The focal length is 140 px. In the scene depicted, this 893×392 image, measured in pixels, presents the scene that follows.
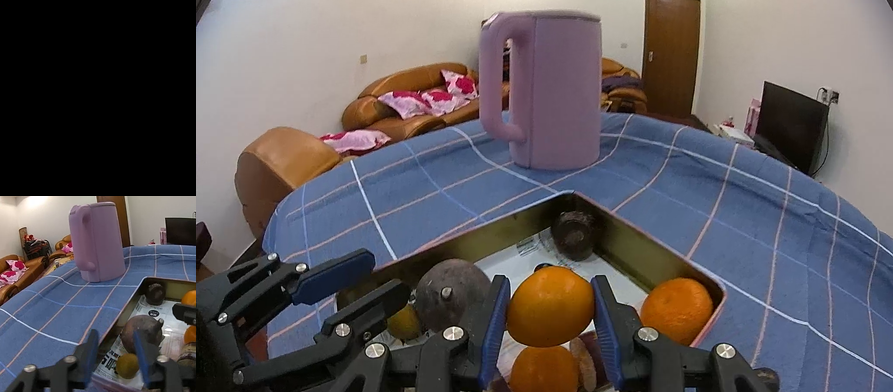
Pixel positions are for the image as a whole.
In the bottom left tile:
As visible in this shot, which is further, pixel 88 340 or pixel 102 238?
pixel 102 238

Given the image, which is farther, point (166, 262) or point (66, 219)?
point (66, 219)

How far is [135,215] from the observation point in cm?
328.5

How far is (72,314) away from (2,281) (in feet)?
7.00

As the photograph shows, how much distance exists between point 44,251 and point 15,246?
1.01 metres

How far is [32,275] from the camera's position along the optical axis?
2.41 meters

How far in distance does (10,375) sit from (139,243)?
4.00 meters

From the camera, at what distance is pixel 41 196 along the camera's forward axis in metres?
3.22

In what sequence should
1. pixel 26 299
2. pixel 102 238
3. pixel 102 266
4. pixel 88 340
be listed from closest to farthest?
1. pixel 88 340
2. pixel 26 299
3. pixel 102 238
4. pixel 102 266

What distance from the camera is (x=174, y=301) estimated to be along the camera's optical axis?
23.0cm

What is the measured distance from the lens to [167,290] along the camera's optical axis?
0.751ft

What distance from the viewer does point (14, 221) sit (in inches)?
127.60

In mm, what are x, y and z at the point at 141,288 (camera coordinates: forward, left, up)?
(231, -76, 11)

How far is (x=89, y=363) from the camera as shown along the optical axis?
0.261 ft

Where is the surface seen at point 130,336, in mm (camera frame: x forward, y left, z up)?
(136, -34, -45)

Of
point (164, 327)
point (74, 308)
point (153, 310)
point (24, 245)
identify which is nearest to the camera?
point (164, 327)

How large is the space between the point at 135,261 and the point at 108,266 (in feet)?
0.41

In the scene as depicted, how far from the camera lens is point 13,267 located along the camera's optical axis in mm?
2406

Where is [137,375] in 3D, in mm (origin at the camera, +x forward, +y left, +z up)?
(126, -41, -91)

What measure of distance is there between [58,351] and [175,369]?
162 millimetres

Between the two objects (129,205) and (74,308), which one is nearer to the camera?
(74,308)

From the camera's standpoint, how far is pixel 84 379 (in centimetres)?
6.7

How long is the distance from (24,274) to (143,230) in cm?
297.0
